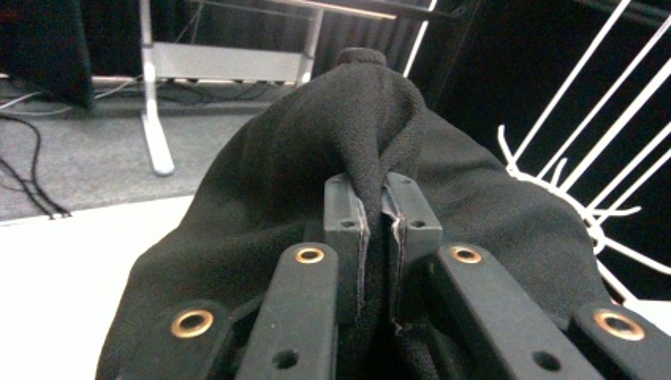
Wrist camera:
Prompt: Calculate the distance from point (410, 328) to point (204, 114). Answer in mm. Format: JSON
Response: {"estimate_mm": 1795}

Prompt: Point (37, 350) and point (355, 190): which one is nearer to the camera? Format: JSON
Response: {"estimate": "point (355, 190)"}

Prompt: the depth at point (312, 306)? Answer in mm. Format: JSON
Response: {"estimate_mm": 60}

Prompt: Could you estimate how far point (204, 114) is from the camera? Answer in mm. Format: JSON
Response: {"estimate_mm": 1701}

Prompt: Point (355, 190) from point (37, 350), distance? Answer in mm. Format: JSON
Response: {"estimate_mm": 358}

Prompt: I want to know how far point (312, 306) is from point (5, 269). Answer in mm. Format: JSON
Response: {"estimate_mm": 433}

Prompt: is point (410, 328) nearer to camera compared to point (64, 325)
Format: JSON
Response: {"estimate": true}

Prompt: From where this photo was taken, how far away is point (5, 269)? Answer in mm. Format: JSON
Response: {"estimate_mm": 340}

